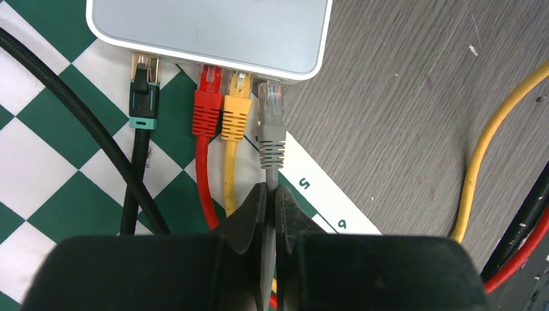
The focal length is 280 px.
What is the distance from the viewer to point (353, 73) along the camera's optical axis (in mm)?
161

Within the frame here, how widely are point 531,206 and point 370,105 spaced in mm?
148

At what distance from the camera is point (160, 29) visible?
119mm

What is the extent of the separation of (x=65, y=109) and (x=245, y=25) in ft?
0.32

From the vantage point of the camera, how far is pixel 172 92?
144mm

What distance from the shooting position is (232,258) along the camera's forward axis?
45mm

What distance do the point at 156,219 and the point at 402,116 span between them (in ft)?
0.49

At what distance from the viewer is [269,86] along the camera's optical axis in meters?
0.13

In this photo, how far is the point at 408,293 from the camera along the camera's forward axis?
3.0 centimetres

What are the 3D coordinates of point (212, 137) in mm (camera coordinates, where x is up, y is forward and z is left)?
(10, 144, 32)

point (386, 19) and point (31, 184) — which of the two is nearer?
point (31, 184)

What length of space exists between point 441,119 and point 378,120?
4.4 cm

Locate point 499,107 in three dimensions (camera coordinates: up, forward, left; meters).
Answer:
(0.028, 0.159, -0.129)

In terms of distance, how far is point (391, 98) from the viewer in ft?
0.55

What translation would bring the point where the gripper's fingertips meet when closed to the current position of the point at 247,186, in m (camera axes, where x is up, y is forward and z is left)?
(0.001, 0.009, 0.012)

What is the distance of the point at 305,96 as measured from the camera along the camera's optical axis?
0.16 meters

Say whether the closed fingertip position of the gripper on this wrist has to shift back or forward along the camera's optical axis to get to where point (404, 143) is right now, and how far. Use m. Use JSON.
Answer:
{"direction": "forward", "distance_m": 0.024}

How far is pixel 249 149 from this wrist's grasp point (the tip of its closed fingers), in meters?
0.03

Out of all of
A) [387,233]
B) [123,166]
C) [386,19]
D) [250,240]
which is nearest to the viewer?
[250,240]

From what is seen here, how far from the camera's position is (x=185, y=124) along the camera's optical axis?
0.483 feet

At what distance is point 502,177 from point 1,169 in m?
0.30

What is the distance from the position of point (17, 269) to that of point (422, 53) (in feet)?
0.83

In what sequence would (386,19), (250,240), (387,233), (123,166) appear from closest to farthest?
1. (250,240)
2. (123,166)
3. (386,19)
4. (387,233)

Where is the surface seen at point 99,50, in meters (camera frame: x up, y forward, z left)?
(0.052, 0.135, 0.085)

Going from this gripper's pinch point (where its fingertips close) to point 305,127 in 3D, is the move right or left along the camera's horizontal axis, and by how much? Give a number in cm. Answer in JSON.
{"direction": "right", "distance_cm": 2.1}

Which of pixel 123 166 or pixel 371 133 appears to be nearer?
pixel 123 166

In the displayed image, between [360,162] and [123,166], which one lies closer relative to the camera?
[123,166]
